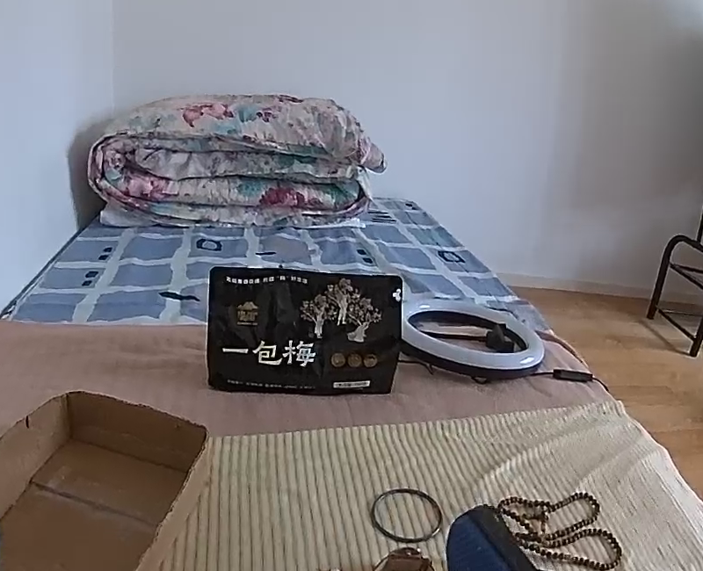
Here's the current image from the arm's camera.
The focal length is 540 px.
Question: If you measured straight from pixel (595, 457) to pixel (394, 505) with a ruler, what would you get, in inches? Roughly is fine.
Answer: Estimated: 11 in.

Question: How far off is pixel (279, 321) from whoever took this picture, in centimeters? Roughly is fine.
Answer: It's about 64 cm away.

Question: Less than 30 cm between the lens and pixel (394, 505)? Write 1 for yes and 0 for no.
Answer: 0

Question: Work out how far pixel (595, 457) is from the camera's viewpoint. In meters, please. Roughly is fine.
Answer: I'd say 0.59 m.

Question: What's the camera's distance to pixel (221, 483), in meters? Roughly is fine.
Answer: About 0.48 m from the camera.

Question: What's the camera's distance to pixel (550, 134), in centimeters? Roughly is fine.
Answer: Estimated at 194 cm.

